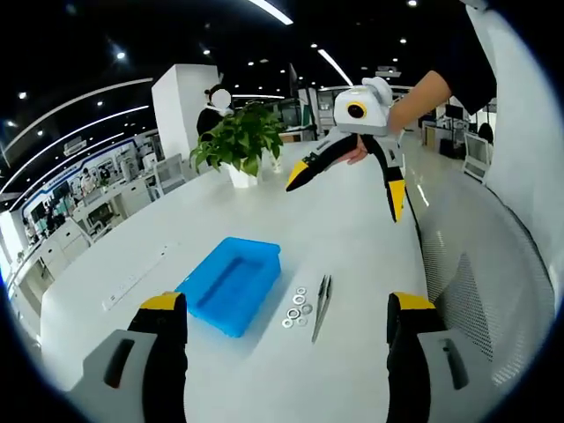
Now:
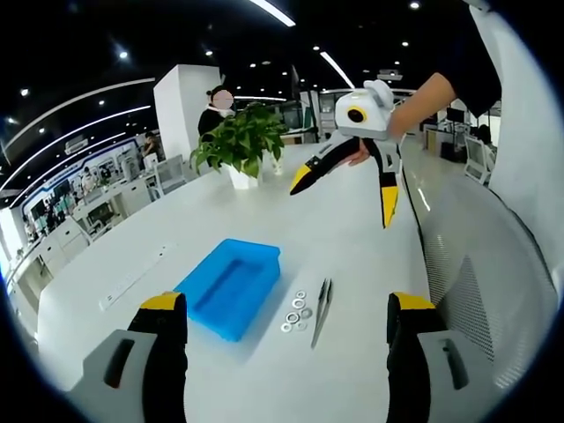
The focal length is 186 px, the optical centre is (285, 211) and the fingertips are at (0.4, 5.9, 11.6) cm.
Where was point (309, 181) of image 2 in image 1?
[306, 177]
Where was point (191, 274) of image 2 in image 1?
[194, 272]
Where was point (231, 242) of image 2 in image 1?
[232, 240]
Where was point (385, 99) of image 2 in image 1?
[384, 95]
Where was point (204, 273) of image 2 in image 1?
[207, 271]
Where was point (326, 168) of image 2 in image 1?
[323, 165]
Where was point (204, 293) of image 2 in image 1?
[206, 291]
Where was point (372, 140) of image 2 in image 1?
[371, 136]
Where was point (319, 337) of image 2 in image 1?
[319, 332]
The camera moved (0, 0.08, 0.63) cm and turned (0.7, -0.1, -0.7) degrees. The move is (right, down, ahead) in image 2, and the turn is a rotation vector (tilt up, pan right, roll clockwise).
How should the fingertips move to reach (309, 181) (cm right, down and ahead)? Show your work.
Match in image 1: (306, 177)
Lens distortion: small
With the camera's turn undone = (306, 177) rotated by (-0.7, 0.1, 0.7) degrees = (307, 180)
Shift in x = 307 - 309 = -2 px, too small to triangulate
Estimated depth ≈ 27.3 cm
Right of the camera ≈ 3.6 cm
Down from the camera ≈ -4.6 cm
From the fingertips = (right, down, depth) - fingertips = (3.6, -4.6, 27.3) - (0.4, 5.9, 11.6) = (3.2, -10.5, 15.7) cm
Would the fingertips close on that exact spot? no
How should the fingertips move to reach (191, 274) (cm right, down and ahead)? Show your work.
Match in image 1: (194, 272)
Lens distortion: too large to triangulate
Estimated depth ≈ 26.5 cm
Right of the camera ≈ -15.4 cm
Down from the camera ≈ 10.3 cm
From the fingertips = (right, down, depth) - fingertips = (-15.4, 10.3, 26.5) - (0.4, 5.9, 11.6) = (-15.8, 4.4, 14.9) cm
Would the fingertips close on that exact spot? no
